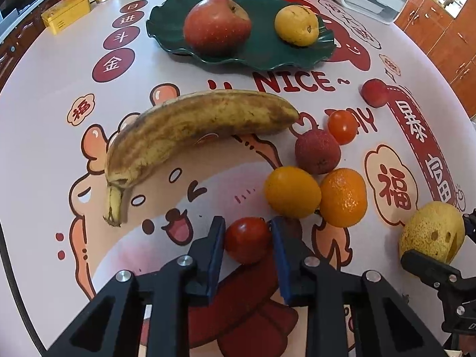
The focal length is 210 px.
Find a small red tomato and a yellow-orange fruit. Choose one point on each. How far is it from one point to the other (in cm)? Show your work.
Small red tomato: pixel (247, 240), depth ≈ 10.6 cm
Yellow-orange fruit: pixel (293, 191), depth ≈ 11.6 cm
Difference in the image plane ≈ 3.7 cm
Depth difference = 11.6 - 10.6 = 1.0 cm
Total distance = √(difference in the image plane² + depth difference²) = √(3.7² + 1.0²) = 3.8 cm
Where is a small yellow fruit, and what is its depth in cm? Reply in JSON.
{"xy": [295, 24], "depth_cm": 18.0}
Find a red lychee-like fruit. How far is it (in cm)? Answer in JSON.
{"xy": [317, 151], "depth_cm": 13.1}
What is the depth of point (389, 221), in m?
0.148
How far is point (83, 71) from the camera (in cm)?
16.8
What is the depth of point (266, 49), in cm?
20.1
